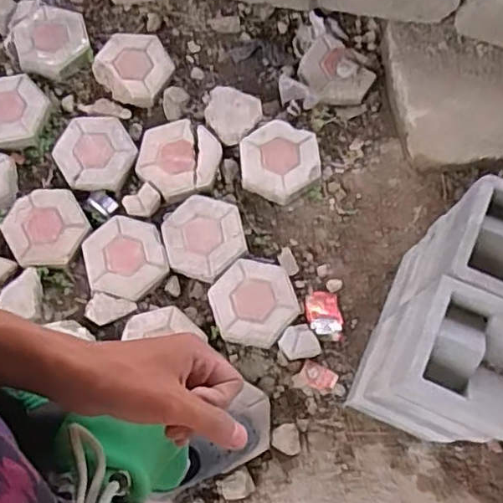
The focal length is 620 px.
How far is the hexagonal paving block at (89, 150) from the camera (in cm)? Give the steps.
Edge pixels: (51, 154), (137, 154)
Actual span ≈ 22.0 cm
Apparent span = 137 - 51 = 86 px
Depth = focal length * actual span / apparent span = 620 * 22.0 / 86 = 158.6 cm
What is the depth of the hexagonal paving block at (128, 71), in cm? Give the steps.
Edge pixels: (91, 70), (174, 70)
Actual span ≈ 22.1 cm
Apparent span = 174 - 91 = 83 px
Depth = focal length * actual span / apparent span = 620 * 22.1 / 83 = 165.1 cm
